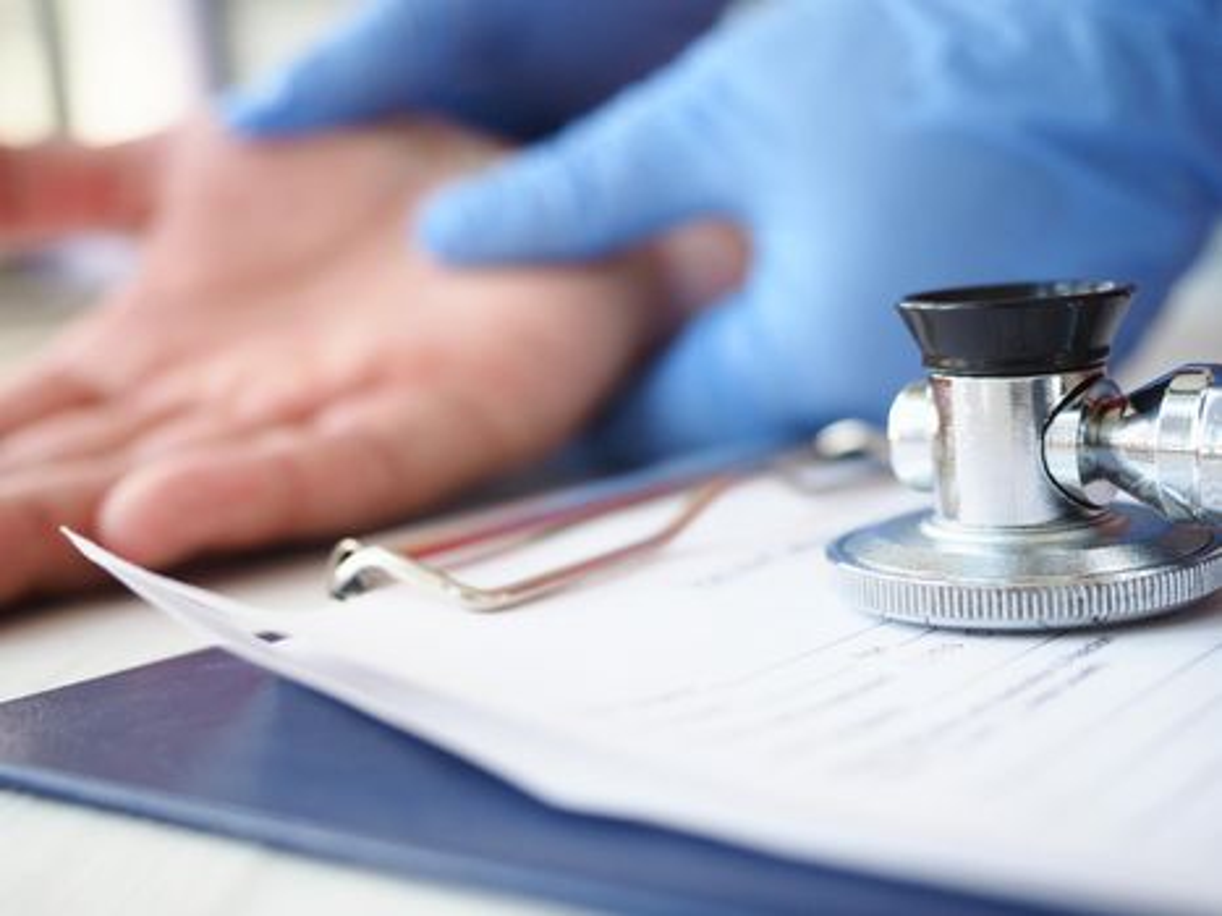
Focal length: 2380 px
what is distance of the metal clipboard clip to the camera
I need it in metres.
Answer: 0.449
